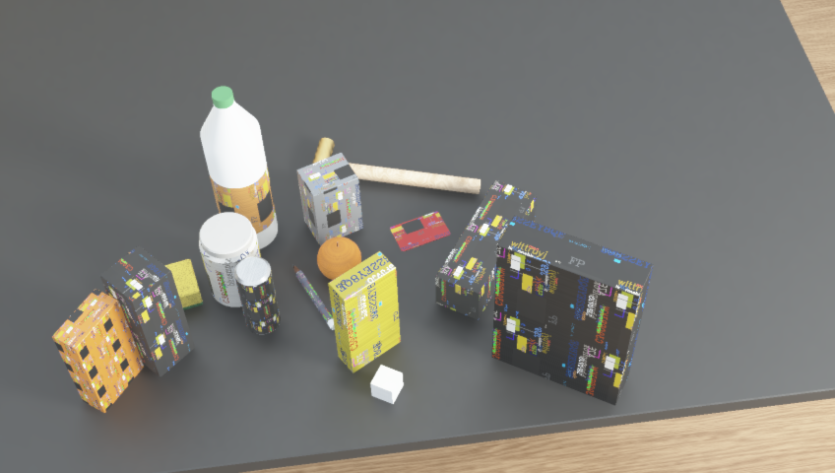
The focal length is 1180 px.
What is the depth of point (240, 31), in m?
2.22
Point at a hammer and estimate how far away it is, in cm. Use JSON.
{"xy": [403, 174], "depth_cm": 195.6}
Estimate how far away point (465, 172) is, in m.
1.99
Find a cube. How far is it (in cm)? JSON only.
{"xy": [386, 384], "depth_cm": 169.5}
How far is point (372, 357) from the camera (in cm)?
175.5
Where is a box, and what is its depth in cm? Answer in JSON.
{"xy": [98, 350], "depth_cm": 163.4}
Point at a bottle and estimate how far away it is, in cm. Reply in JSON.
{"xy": [238, 165], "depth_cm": 173.5}
